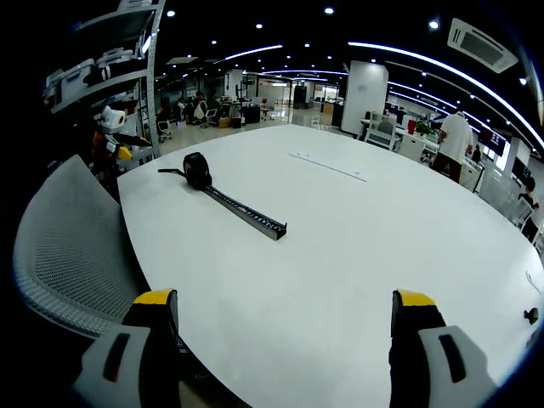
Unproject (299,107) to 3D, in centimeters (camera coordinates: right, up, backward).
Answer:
(79.6, 361.4, -568.0)

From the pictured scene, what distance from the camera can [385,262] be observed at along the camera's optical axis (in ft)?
0.902

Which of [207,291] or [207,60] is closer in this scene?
[207,291]

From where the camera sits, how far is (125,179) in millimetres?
496

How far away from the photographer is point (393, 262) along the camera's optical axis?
10.78 inches

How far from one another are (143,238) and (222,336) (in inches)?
9.88

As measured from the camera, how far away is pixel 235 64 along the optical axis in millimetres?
5134

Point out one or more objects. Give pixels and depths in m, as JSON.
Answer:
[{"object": "black case", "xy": [197, 168], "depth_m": 0.404}]

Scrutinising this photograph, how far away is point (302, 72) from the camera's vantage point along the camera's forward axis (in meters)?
5.274

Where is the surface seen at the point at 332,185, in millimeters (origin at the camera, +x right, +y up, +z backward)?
(157, 66, -493)

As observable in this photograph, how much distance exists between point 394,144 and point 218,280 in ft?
10.899

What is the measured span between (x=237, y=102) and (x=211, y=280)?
214.12 inches

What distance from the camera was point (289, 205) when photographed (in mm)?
404

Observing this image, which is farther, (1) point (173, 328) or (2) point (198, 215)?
(2) point (198, 215)

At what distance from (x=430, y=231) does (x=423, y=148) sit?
9.805 feet

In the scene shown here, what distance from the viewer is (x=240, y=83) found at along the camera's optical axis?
545.5 cm

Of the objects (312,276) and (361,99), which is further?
(361,99)

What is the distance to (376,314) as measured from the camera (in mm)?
196
